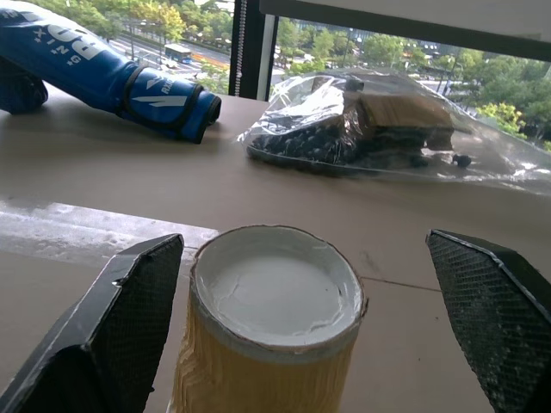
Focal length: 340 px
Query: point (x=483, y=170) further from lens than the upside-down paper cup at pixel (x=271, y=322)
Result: Yes.
